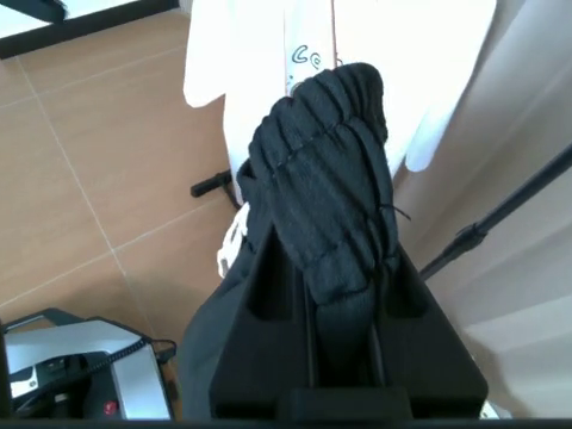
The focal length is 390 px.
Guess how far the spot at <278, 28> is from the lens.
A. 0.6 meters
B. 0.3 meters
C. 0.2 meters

A.

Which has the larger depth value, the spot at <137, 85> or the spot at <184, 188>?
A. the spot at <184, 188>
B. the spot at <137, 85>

B.

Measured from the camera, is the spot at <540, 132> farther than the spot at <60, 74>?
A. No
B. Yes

A.

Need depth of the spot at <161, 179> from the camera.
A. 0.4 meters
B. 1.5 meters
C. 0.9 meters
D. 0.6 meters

B.

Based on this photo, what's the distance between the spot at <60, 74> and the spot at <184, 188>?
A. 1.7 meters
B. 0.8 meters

B.

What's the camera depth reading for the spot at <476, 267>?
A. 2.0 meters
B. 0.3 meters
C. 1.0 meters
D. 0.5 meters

C.

